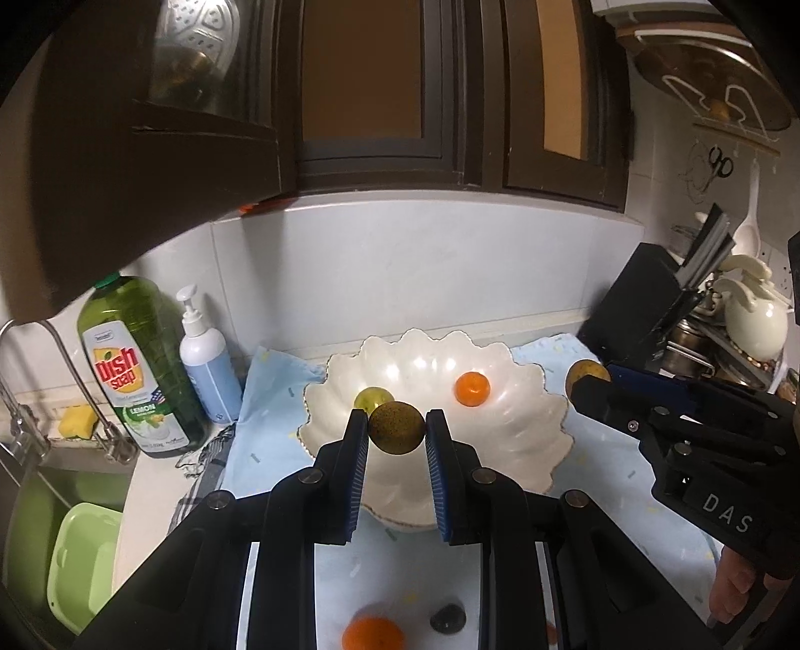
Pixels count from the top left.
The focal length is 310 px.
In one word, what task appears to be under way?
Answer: Sorting
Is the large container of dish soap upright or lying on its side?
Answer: The dish soap container is standing upright.
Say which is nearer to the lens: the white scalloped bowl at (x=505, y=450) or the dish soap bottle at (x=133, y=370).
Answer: dish soap bottle
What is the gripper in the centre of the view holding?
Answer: A round, brownish-yellow fruit
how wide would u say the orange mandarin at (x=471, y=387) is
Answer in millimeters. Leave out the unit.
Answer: 47
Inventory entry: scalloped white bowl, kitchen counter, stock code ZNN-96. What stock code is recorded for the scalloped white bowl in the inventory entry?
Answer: The recorded stock code is ZNN-96.
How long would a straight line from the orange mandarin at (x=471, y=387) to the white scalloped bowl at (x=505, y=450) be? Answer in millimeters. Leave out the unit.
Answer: 89
